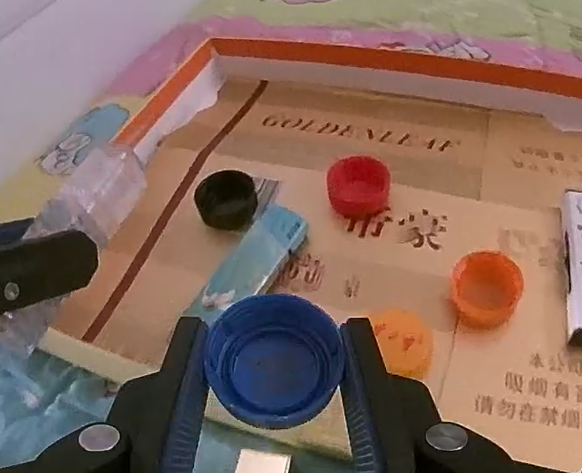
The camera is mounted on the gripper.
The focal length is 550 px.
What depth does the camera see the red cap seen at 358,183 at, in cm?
I'd estimate 26.1cm.

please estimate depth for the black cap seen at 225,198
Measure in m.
Approximately 0.265m.

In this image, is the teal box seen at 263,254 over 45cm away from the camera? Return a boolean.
False

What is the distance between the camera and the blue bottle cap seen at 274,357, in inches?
About 4.4in.

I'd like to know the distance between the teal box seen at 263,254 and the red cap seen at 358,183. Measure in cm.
6.2cm or so.

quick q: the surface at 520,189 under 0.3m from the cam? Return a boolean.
True

